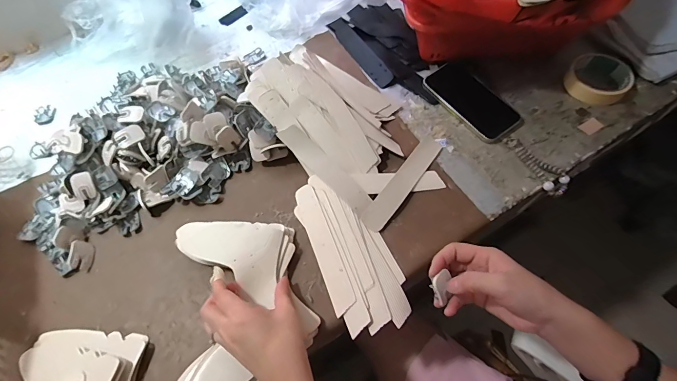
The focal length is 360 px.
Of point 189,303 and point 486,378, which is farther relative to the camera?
point 486,378

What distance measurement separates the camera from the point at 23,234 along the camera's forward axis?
526 mm

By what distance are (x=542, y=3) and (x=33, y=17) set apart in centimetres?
91.2

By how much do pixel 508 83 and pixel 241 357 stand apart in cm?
57.8

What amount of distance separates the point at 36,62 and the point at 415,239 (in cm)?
81.3

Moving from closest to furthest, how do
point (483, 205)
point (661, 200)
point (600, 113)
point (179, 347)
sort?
point (179, 347), point (483, 205), point (600, 113), point (661, 200)

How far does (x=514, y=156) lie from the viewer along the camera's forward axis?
0.539m

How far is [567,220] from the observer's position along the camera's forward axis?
46.00 inches

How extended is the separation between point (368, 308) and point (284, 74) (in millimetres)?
355

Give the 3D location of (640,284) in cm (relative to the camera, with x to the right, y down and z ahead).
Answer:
(92.7, 28.8, 110.7)

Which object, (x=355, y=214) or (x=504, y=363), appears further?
(x=504, y=363)

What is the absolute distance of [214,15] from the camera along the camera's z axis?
2.500ft

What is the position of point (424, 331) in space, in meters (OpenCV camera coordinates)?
(0.145, 0.237, 0.606)

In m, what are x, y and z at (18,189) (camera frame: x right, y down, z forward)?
(-0.521, -0.002, 0.589)

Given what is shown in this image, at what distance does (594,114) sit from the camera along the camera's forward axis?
1.886 ft

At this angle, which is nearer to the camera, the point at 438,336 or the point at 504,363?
the point at 438,336

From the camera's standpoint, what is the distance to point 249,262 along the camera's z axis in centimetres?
46.1

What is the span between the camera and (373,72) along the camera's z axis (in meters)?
0.652

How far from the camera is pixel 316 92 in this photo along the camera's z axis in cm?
53.9

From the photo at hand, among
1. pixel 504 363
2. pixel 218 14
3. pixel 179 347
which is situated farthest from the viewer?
pixel 218 14

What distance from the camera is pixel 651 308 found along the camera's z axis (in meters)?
1.075

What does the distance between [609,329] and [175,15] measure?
2.525ft

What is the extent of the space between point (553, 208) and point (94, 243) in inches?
48.79
